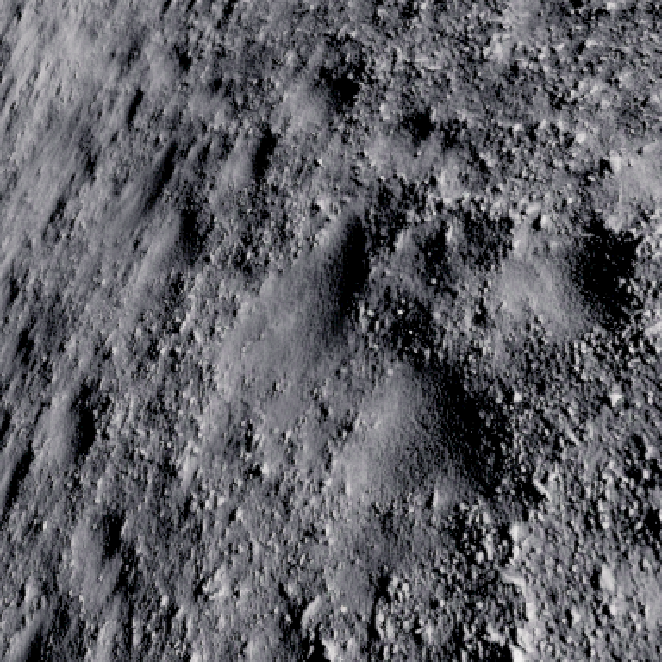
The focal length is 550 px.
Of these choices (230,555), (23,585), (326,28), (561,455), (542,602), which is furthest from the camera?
(326,28)

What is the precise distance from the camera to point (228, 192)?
20.2 feet

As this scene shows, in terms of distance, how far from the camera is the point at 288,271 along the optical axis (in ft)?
15.8

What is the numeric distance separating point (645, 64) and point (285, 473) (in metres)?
3.56

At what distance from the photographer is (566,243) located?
3.19m

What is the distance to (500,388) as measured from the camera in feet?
9.77

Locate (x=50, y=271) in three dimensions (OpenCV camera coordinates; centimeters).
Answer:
(-375, -76, 826)

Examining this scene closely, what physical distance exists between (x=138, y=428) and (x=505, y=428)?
3.41 meters

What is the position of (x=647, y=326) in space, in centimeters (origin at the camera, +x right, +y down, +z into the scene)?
(161, -2, 262)

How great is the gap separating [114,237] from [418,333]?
517 cm

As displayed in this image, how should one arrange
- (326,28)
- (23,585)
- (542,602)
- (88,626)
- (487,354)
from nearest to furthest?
1. (542,602)
2. (487,354)
3. (88,626)
4. (23,585)
5. (326,28)

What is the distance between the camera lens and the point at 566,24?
416 centimetres

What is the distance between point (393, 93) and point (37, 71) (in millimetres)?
10258

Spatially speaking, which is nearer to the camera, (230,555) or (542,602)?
(542,602)

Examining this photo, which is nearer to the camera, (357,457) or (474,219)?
(357,457)

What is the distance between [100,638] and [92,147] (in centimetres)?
770

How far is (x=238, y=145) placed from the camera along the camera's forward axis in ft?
21.5

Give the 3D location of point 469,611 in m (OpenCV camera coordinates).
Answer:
(0.67, 1.35, 2.47)

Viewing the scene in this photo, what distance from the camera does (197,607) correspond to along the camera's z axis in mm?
3592

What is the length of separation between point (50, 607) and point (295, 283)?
3.23m

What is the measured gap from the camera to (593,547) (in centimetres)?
227

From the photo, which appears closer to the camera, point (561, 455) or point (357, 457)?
point (561, 455)

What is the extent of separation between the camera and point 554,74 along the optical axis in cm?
398
